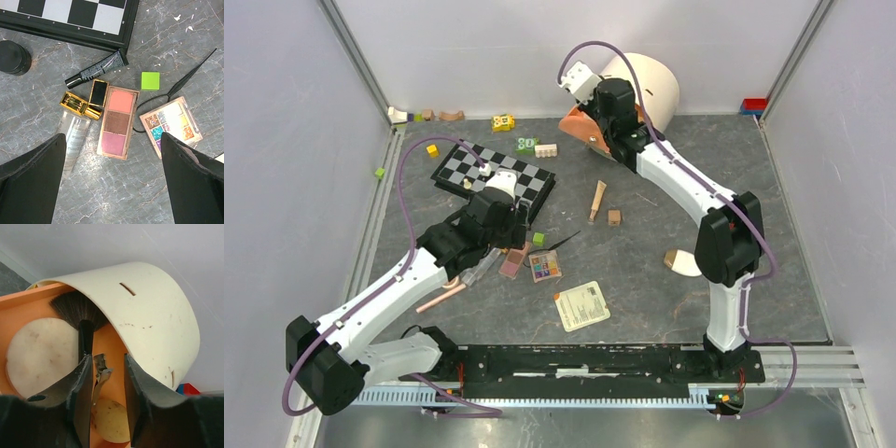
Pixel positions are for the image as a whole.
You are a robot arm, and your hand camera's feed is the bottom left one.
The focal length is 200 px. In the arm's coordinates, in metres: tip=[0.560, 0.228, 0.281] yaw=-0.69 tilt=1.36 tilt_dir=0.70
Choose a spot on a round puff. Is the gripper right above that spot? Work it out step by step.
Round puff: pixel (39, 354)
Where the gripper would land: (9, 394)
Offset right in the image ≈ -0.026 m (measured parallel to the ground, though from here the point appears right of the landing spot)
Offset up in the image ≈ 0.016 m
Image right, in the arm's axes = (cos(yaw), sin(yaw)) = (cos(-0.69), sin(-0.69)) = (0.771, -0.637)
Image up, in the arm's axes = (-sin(yaw), cos(yaw)) = (0.637, 0.771)
Move = offset right · image right + offset up · image up = -0.026 · (0.771, -0.637) + 0.016 · (0.637, 0.771) = (-0.010, 0.029) m
Target = tip + move = (0.560, 0.228) + (-0.010, 0.029) = (0.550, 0.257) m
Distance to move = √((-0.010)² + 0.029²) = 0.031 m
Lined up (within 0.02 m)? 0.031 ≥ 0.02, so no
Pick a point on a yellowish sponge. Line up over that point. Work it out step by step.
Yellowish sponge: pixel (112, 420)
Where the gripper would land: (9, 394)
Offset right in the image ≈ 0.052 m
Offset up in the image ≈ -0.040 m
Image right, in the arm's axes = (cos(yaw), sin(yaw)) = (cos(-0.69), sin(-0.69)) = (0.771, -0.637)
Image up, in the arm's axes = (-sin(yaw), cos(yaw)) = (0.637, 0.771)
Move = offset right · image right + offset up · image up = 0.052 · (0.771, -0.637) + (-0.040) · (0.637, 0.771) = (0.015, -0.064) m
Target = tip + move = (0.560, 0.228) + (0.015, -0.064) = (0.575, 0.164) m
Distance to move = √(0.015² + (-0.064)²) = 0.066 m
Lined up before moving (within 0.02 m)? 0.066 ≥ 0.02, so no
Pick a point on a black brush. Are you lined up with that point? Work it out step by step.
Black brush: pixel (84, 324)
Where the gripper would land: (9, 394)
Offset right in the image ≈ 0.013 m
Offset up in the image ≈ 0.055 m
Image right, in the arm's axes = (cos(yaw), sin(yaw)) = (cos(-0.69), sin(-0.69)) = (0.771, -0.637)
Image up, in the arm's axes = (-sin(yaw), cos(yaw)) = (0.637, 0.771)
Move = offset right · image right + offset up · image up = 0.013 · (0.771, -0.637) + 0.055 · (0.637, 0.771) = (0.045, 0.034) m
Target = tip + move = (0.560, 0.228) + (0.045, 0.034) = (0.605, 0.262) m
Distance to move = √(0.045² + 0.034²) = 0.056 m
Lined up (within 0.02 m)? 0.056 ≥ 0.02, so no
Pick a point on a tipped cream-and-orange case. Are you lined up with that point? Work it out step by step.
Tipped cream-and-orange case: pixel (147, 312)
Where the gripper would land: (9, 394)
Offset right in the image ≈ 0.060 m
Offset up in the image ≈ 0.065 m
Image right, in the arm's axes = (cos(yaw), sin(yaw)) = (cos(-0.69), sin(-0.69)) = (0.771, -0.637)
Image up, in the arm's axes = (-sin(yaw), cos(yaw)) = (0.637, 0.771)
Move = offset right · image right + offset up · image up = 0.060 · (0.771, -0.637) + 0.065 · (0.637, 0.771) = (0.088, 0.012) m
Target = tip + move = (0.560, 0.228) + (0.088, 0.012) = (0.648, 0.240) m
Distance to move = √(0.088² + 0.012²) = 0.089 m
Lined up (within 0.02 m)? 0.089 ≥ 0.02, so no
